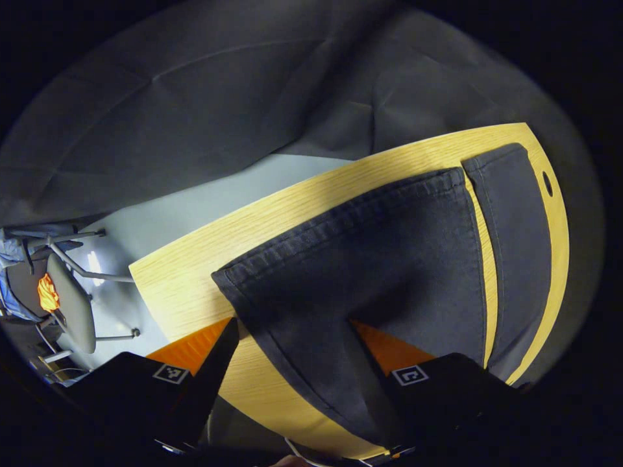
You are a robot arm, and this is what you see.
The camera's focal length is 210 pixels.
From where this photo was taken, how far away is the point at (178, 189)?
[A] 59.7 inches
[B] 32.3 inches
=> B
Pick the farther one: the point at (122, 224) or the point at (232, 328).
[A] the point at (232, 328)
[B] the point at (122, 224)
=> B
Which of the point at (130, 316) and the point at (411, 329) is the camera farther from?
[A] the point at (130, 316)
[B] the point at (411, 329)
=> A
